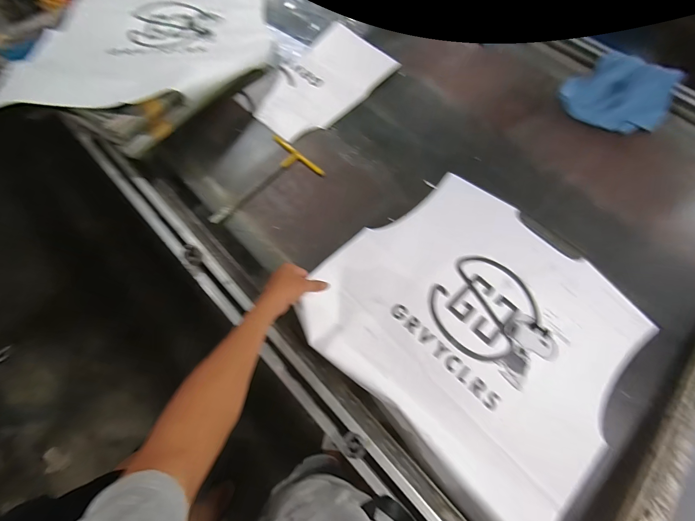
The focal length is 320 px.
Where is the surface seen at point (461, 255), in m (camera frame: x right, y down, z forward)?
(0.257, -0.011, 0.712)

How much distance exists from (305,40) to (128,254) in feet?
4.632

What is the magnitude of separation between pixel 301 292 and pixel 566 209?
681 millimetres

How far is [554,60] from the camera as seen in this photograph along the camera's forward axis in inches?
36.91

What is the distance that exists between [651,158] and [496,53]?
516 mm

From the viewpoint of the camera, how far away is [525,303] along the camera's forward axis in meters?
0.678

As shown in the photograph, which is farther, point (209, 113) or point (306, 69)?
point (306, 69)

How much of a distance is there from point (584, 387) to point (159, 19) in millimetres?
1431

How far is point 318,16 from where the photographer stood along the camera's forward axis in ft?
3.309

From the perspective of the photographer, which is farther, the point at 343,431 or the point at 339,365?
the point at 339,365

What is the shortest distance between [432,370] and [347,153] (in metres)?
0.564

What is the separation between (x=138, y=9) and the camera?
36.92 inches

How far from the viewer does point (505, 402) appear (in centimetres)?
60.3

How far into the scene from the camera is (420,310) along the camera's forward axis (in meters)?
0.677

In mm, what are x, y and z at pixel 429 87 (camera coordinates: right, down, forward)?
(227, -481, 876)

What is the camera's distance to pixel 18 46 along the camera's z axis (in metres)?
0.824

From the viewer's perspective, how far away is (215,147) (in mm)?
826

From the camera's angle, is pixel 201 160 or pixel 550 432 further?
pixel 201 160

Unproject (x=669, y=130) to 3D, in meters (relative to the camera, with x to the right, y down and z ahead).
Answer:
(0.846, -0.341, 0.828)

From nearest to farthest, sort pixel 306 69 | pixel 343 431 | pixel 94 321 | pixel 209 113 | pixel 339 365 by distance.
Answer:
pixel 343 431, pixel 339 365, pixel 209 113, pixel 306 69, pixel 94 321

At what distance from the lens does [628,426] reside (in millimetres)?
571

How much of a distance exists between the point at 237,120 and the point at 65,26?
23.64 inches

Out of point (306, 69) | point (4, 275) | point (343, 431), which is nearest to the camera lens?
point (343, 431)
